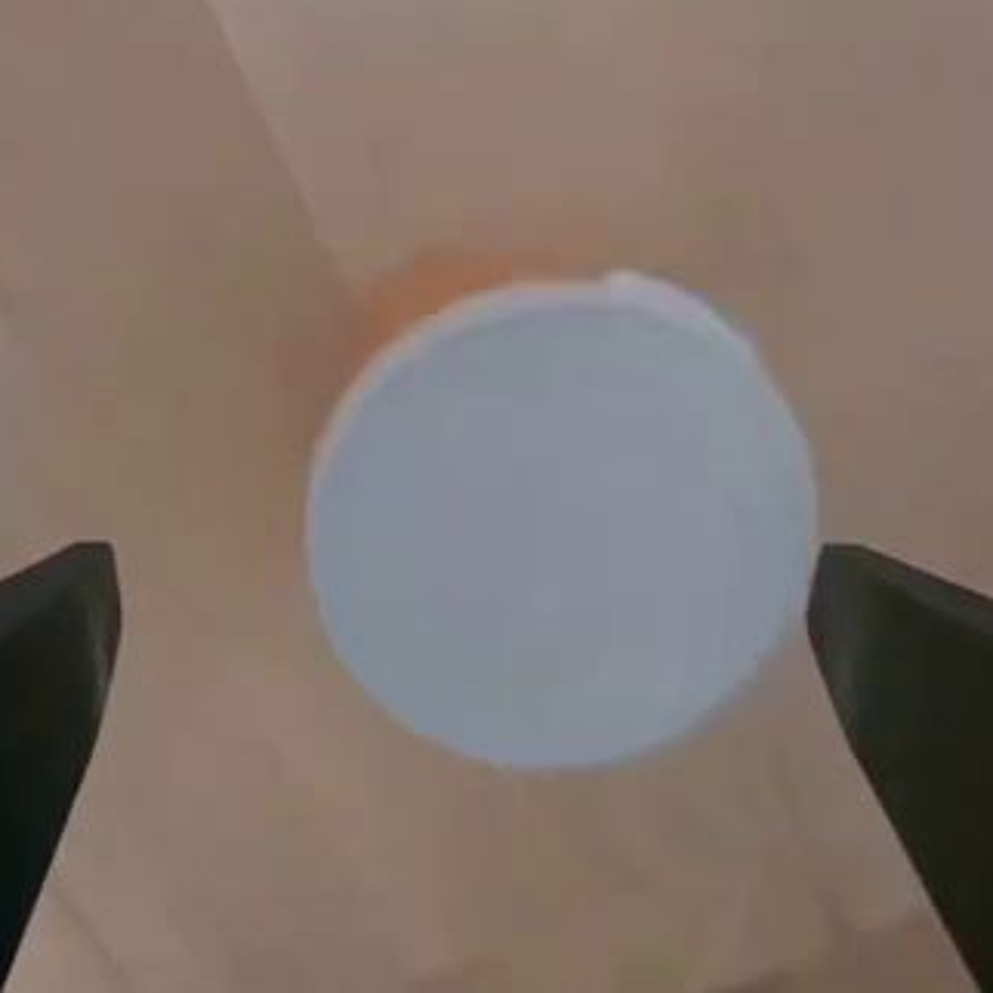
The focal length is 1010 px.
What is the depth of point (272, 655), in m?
0.16
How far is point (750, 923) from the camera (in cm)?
17.6
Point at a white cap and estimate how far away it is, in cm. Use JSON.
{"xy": [565, 482], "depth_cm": 8.6}
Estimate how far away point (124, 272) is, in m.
0.14
